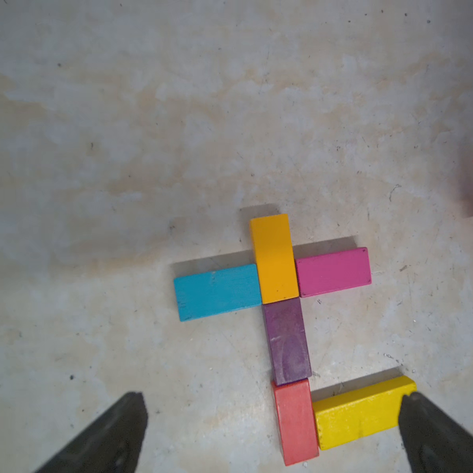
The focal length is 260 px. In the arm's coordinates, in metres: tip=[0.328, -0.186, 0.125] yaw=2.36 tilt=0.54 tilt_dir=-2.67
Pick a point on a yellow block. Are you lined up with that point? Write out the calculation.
Yellow block: at (359, 412)
Going straight down, the gripper lands at: (236, 323)
Error right in the picture ≈ 0.095 m
Error up in the picture ≈ -0.066 m
Picture right, in the arm's axes = (cos(yaw), sin(yaw)) = (cos(2.36), sin(2.36)) = (-0.710, 0.704)
Picture up, in the arm's axes = (-sin(yaw), cos(yaw)) = (-0.704, -0.710)
Move = error right × picture right + error up × picture up = 0.095 × (-0.710, 0.704) + (-0.066) × (-0.704, -0.710) = (-0.021, 0.114) m
Goal = tip + move = (0.328, -0.186) + (-0.021, 0.114) = (0.307, -0.072) m
Length of the move = √((-0.021)² + 0.114²) = 0.116 m
Lined up (within 0.02 m)? 0.116 ≥ 0.02, so no
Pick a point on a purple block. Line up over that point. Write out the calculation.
Purple block: at (283, 314)
Going straight down, the gripper lands at: (236, 323)
Error right in the picture ≈ 0.034 m
Error up in the picture ≈ 0.008 m
Picture right, in the arm's axes = (cos(yaw), sin(yaw)) = (cos(2.36), sin(2.36)) = (-0.710, 0.704)
Picture up, in the arm's axes = (-sin(yaw), cos(yaw)) = (-0.704, -0.710)
Move = error right × picture right + error up × picture up = 0.034 × (-0.710, 0.704) + 0.008 × (-0.704, -0.710) = (-0.030, 0.018) m
Goal = tip + move = (0.328, -0.186) + (-0.030, 0.018) = (0.298, -0.168) m
Length of the move = √((-0.030)² + 0.018²) = 0.035 m
Lined up before the move (within 0.02 m)? 0.035 ≥ 0.02, so no
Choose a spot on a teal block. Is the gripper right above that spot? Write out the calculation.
Teal block: at (222, 291)
Going straight down, the gripper lands at: (236, 323)
Error right in the picture ≈ -0.011 m
Error up in the picture ≈ 0.025 m
Picture right, in the arm's axes = (cos(yaw), sin(yaw)) = (cos(2.36), sin(2.36)) = (-0.710, 0.704)
Picture up, in the arm's axes = (-sin(yaw), cos(yaw)) = (-0.704, -0.710)
Move = error right × picture right + error up × picture up = -0.011 × (-0.710, 0.704) + 0.025 × (-0.704, -0.710) = (-0.010, -0.025) m
Goal = tip + move = (0.328, -0.186) + (-0.010, -0.025) = (0.318, -0.211) m
Length of the move = √((-0.010)² + (-0.025)²) = 0.027 m
Lined up (within 0.02 m)? 0.027 ≥ 0.02, so no
